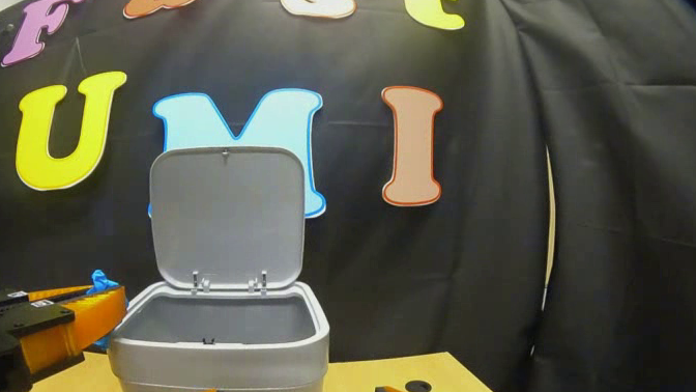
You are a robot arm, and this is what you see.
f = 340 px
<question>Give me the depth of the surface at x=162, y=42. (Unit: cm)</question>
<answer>58.6</answer>
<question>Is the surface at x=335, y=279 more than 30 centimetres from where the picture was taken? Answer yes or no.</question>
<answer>Yes</answer>
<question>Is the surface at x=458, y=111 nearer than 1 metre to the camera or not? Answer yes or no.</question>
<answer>Yes</answer>
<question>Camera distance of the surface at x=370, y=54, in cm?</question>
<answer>69.4</answer>
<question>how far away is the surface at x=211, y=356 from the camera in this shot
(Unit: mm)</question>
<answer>188</answer>
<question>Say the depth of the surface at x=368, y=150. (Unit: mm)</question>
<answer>678</answer>
